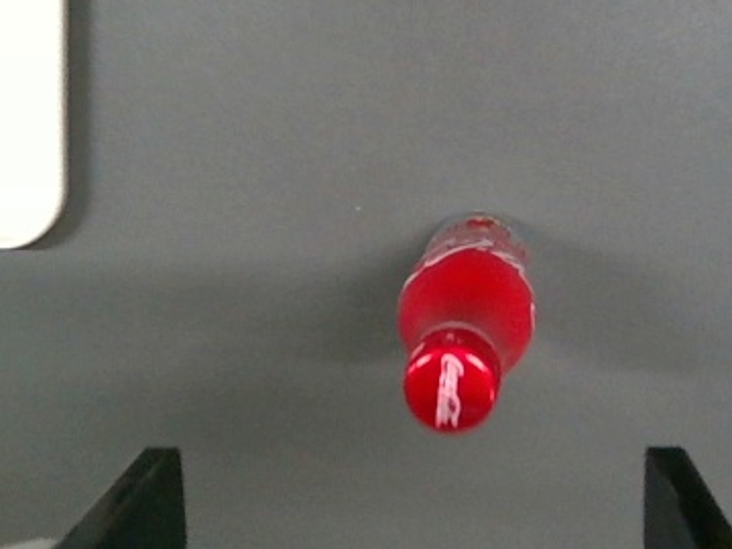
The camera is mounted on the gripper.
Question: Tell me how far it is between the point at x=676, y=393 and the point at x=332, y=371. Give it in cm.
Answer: approx. 18.1 centimeters

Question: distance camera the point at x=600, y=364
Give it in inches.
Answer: approx. 15.9 inches

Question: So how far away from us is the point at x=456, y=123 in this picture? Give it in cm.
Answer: approx. 38.9 centimeters

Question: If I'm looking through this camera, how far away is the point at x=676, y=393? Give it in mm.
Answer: approx. 402 millimeters

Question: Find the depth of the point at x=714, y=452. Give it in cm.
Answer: approx. 40.6 centimeters

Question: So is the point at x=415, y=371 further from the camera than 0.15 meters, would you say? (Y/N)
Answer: Y

